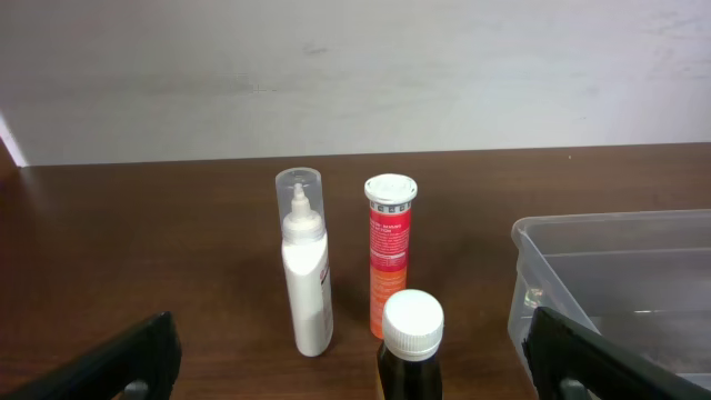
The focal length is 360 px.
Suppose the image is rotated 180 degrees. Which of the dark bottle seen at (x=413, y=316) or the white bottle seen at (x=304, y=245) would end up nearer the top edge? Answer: The dark bottle
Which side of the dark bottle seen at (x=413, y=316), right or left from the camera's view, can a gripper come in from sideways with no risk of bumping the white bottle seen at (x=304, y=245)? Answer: Right
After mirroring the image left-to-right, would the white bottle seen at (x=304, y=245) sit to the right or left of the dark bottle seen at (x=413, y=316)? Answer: Right
